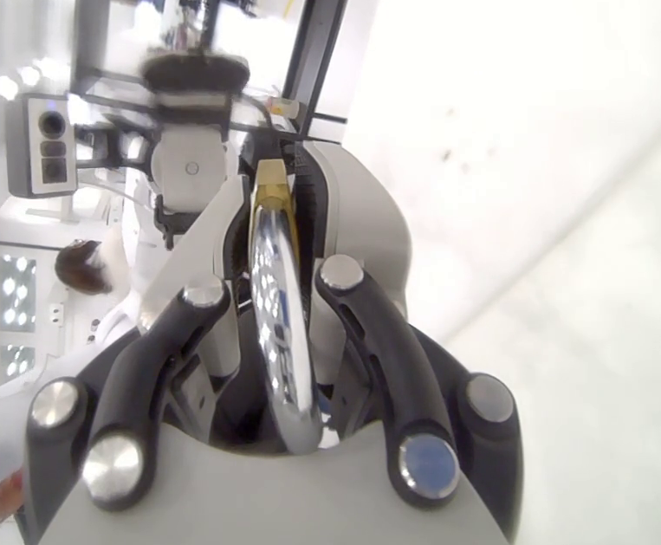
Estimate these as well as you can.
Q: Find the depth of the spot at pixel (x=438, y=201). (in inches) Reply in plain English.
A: The camera is 13.2 inches from the spot at pixel (x=438, y=201).
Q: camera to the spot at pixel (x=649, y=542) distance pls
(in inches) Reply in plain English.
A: Roughly 7.9 inches.
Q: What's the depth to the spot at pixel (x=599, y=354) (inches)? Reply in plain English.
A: It's roughly 8.8 inches from the lens.
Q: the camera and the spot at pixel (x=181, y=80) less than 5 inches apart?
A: nope
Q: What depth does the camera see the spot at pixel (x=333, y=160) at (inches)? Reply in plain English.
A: Approximately 3.8 inches.
